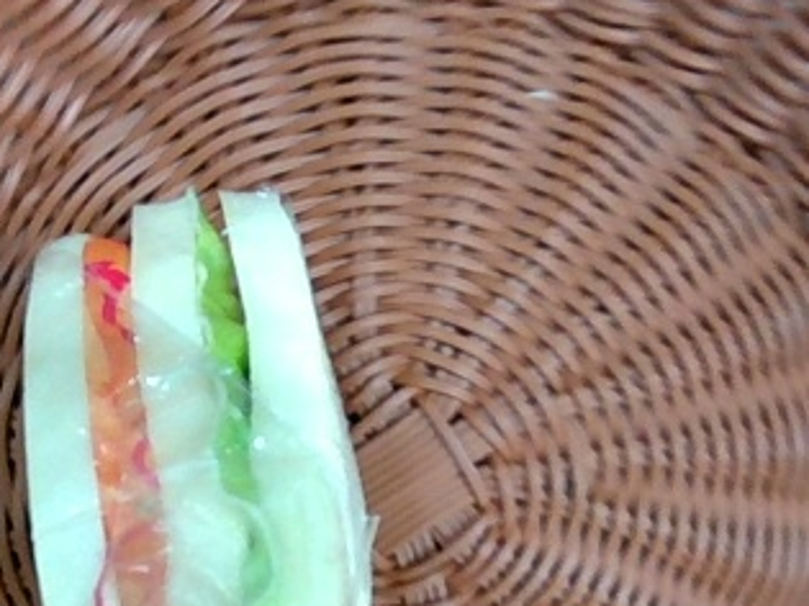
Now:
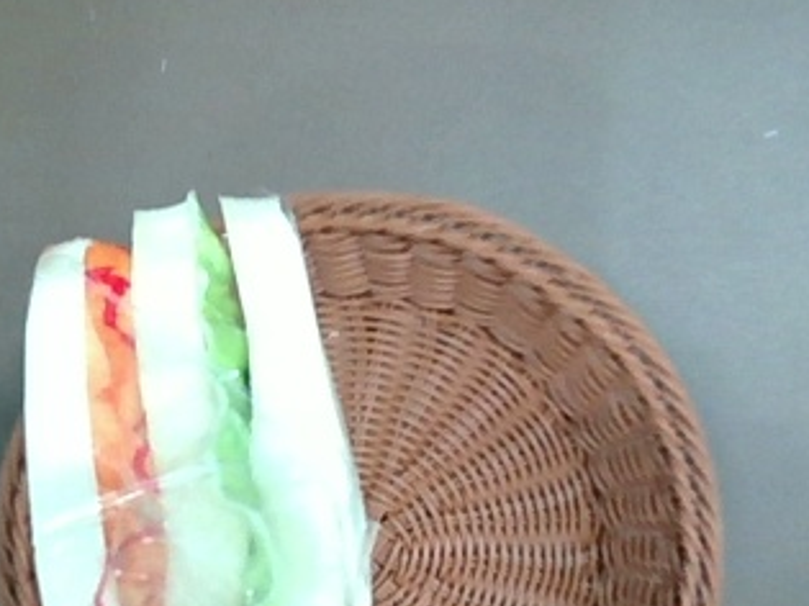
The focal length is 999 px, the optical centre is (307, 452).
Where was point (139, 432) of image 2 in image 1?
moved
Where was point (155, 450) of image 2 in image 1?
moved
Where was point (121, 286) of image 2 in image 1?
moved
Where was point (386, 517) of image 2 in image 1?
[484, 464]
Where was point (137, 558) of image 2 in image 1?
moved
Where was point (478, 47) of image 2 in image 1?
out of view
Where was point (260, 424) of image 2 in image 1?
moved
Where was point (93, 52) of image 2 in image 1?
out of view
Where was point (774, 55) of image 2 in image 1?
out of view
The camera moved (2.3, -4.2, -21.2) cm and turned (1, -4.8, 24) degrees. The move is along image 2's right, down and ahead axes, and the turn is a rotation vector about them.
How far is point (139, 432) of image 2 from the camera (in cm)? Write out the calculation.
Match in image 1: it moved, so can't triangulate
Estimated depth: about 15.2 cm
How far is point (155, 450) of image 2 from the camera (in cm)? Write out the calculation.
Match in image 1: it moved, so can't triangulate
Estimated depth: about 15.0 cm
